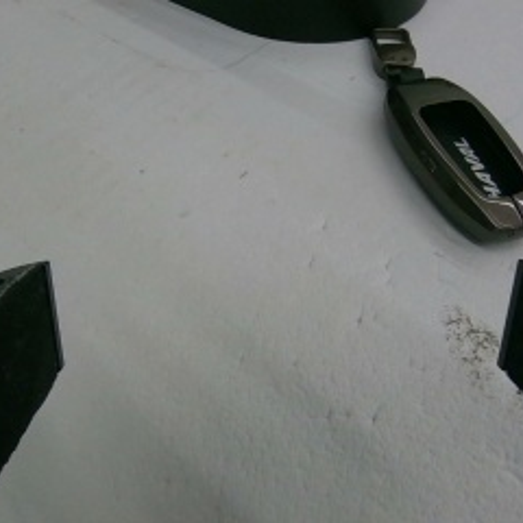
i wonder if the dark car key fob is wider than 0.02 metres
Answer: yes
What is the depth value of the dark car key fob?
Answer: approx. 0.190 metres
